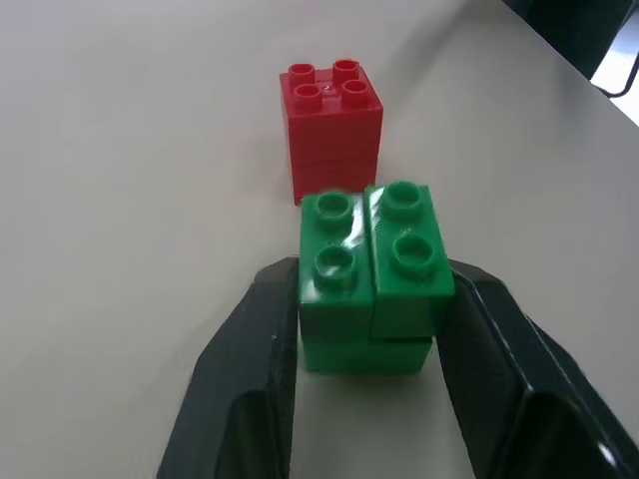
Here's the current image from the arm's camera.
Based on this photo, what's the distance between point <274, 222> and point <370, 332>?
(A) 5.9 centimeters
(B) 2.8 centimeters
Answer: A
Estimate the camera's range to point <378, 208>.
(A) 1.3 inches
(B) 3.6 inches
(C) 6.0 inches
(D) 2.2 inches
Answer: B
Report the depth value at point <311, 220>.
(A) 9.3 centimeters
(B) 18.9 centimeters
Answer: A
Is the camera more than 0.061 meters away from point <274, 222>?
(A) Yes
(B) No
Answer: A
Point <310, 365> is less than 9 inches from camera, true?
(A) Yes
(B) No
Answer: A
